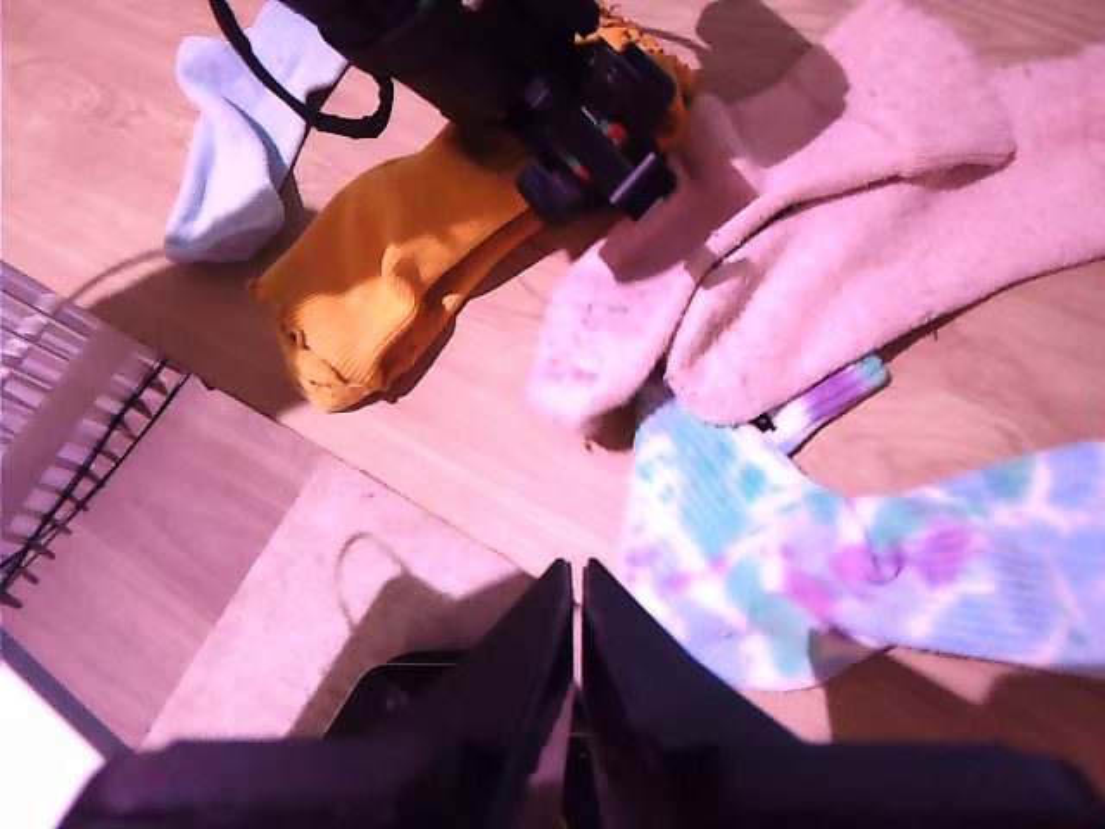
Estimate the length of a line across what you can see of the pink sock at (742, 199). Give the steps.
Actual span: about 19.2 cm
Edge pixels: (542, 328), (969, 53)
Span in the image = sqrt((969 - 542)^2 + (328 - 53)^2) = 508 px
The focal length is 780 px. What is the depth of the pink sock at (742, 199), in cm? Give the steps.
Depth = focal length * actual span / span in the image = 780 * 19.2 / 508 = 29.5 cm
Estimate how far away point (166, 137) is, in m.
0.429
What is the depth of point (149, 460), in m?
1.397
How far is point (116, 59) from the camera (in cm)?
46.3
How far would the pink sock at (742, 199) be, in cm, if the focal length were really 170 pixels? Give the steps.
Depth = focal length * actual span / span in the image = 170 * 19.2 / 508 = 6.4 cm
